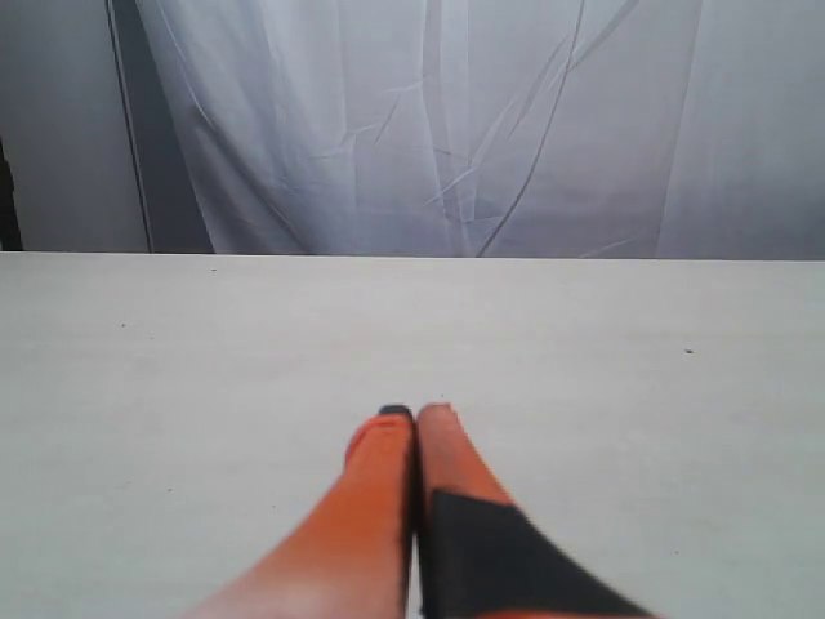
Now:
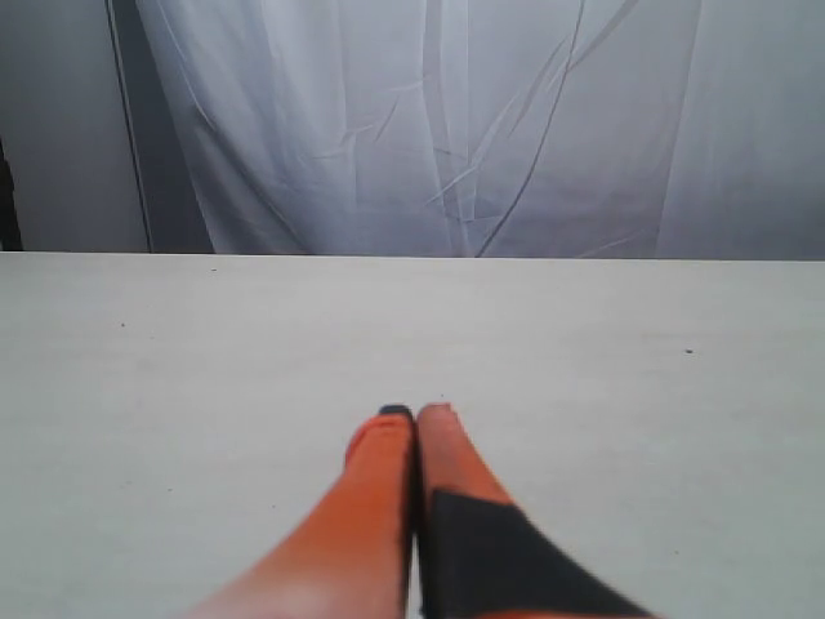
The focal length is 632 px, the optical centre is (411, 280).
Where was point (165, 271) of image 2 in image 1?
[164, 271]
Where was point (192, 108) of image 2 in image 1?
[192, 109]
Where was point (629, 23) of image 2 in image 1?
[630, 24]
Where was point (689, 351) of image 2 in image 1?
[689, 351]
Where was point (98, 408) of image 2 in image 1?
[96, 407]
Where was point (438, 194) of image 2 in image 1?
[439, 194]
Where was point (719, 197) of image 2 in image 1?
[720, 198]
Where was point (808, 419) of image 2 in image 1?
[809, 420]
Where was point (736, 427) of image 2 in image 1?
[737, 428]
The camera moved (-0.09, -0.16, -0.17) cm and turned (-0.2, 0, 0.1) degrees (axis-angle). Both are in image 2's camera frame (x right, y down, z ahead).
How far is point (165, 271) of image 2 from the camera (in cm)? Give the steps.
Same point in image 1: (164, 271)
Lens distortion: small
With the camera's turn undone = (164, 271) rotated by (0.2, 0, -0.1) degrees = (164, 269)
Parallax in y = 269 - 271 = -2 px, too small to triangulate
Depth ≈ 66.8 cm
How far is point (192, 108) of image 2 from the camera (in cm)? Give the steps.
Same point in image 1: (192, 109)
Lens distortion: small
With the camera's turn undone = (192, 109) rotated by (0.2, 0, -0.1) degrees = (191, 107)
Parallax in x = 191 - 192 = -1 px, too small to triangulate
Depth ≈ 85.8 cm
